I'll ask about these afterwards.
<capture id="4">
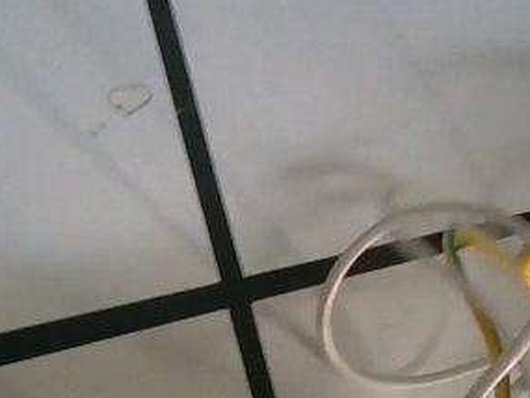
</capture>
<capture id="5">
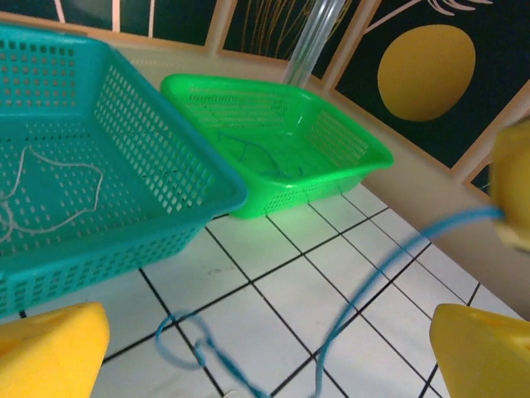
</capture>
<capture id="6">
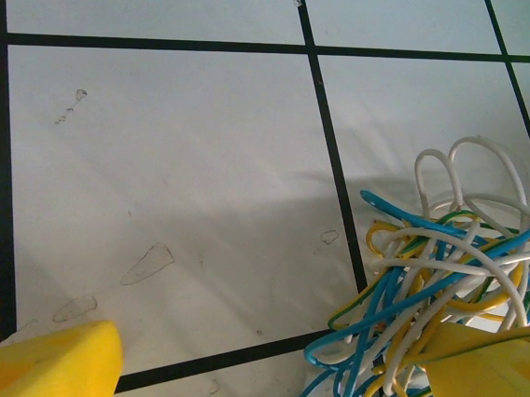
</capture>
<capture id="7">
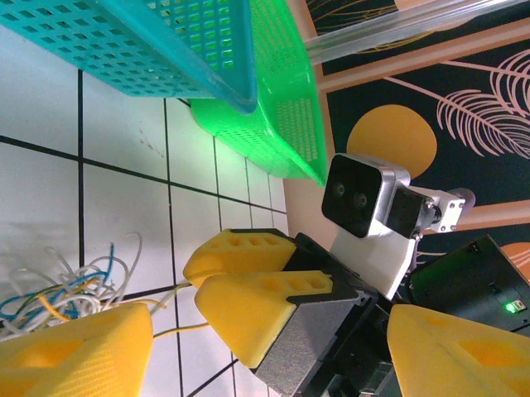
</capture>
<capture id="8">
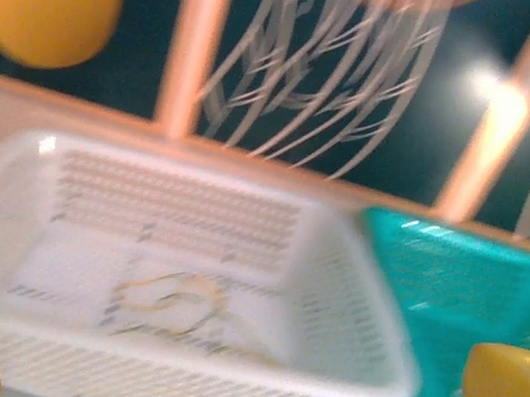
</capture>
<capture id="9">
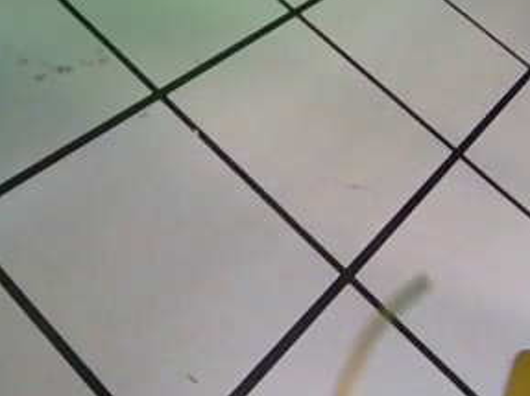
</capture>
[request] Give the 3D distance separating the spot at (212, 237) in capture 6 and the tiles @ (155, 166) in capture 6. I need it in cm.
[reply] 2.7 cm.
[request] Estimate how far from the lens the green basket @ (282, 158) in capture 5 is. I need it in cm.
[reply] 61.9 cm.
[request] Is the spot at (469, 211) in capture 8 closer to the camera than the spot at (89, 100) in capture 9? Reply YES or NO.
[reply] NO.
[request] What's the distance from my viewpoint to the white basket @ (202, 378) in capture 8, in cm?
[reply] 29.1 cm.
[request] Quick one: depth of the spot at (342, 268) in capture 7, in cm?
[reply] 18.8 cm.
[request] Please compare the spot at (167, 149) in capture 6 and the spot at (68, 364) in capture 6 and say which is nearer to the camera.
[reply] The spot at (68, 364) in capture 6.
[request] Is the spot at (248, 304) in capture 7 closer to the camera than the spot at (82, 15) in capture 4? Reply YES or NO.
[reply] NO.
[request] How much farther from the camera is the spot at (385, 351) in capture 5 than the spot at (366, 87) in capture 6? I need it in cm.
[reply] 22.9 cm.
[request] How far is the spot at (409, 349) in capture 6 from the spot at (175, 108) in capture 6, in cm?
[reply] 9.5 cm.
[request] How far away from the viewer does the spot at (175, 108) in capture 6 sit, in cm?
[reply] 11.7 cm.
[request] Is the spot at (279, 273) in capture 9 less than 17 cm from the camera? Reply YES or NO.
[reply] NO.
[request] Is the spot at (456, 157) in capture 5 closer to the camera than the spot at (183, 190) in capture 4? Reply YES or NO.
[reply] NO.
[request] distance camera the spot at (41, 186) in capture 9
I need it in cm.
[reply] 24.3 cm.
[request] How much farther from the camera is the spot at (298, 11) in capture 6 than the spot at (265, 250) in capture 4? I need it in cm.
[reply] 2.8 cm.
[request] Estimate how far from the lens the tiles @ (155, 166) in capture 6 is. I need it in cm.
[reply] 11.0 cm.
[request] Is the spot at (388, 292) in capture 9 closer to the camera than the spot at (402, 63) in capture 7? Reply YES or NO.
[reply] YES.
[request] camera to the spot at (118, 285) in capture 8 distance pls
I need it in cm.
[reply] 44.8 cm.
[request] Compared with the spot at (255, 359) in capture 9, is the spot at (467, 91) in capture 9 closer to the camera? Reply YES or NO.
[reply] NO.
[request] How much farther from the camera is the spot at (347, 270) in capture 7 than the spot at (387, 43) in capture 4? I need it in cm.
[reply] 5.2 cm.
